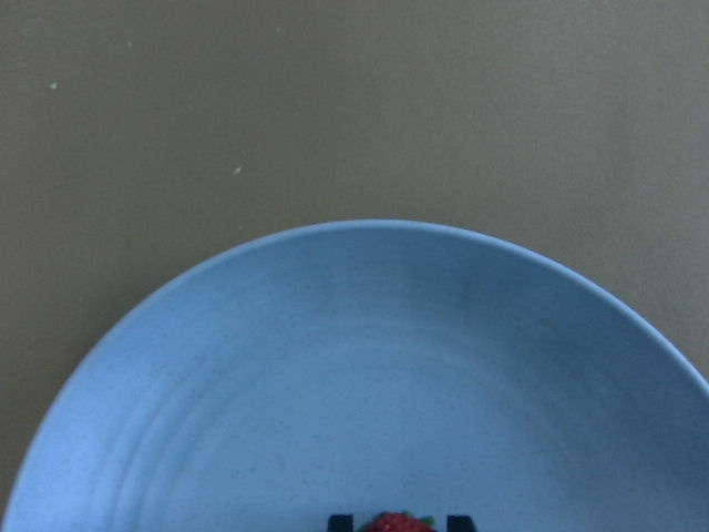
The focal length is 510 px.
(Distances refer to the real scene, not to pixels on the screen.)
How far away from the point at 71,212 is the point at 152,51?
7.1 centimetres

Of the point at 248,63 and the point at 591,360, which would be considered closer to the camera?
the point at 591,360

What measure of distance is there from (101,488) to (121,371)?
41 millimetres

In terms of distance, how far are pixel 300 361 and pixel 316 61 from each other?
0.112 metres

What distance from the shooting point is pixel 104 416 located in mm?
164

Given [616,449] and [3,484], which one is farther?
[3,484]

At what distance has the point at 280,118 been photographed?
0.193 m

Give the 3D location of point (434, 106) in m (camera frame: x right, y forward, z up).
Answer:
(0.029, 0.187, 0.057)

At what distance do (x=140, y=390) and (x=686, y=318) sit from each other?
18.1 cm

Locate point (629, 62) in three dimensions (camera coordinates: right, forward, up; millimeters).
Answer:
(97, 181, 72)

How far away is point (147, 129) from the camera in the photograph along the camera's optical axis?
19.9cm

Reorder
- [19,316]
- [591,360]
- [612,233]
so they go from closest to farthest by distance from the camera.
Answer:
[591,360] → [612,233] → [19,316]

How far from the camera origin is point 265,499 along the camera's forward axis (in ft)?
0.563

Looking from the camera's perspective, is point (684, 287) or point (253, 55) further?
point (253, 55)

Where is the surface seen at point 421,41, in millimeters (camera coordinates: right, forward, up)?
(24, 191, 83)

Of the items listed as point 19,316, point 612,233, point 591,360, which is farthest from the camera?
point 19,316

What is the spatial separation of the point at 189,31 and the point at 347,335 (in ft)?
0.444

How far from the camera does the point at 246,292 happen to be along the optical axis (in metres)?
0.163

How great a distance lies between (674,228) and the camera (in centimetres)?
17.2

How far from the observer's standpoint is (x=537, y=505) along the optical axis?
16.1cm

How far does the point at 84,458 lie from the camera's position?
162 mm

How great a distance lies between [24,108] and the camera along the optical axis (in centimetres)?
20.6

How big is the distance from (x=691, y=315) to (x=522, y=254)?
70 millimetres
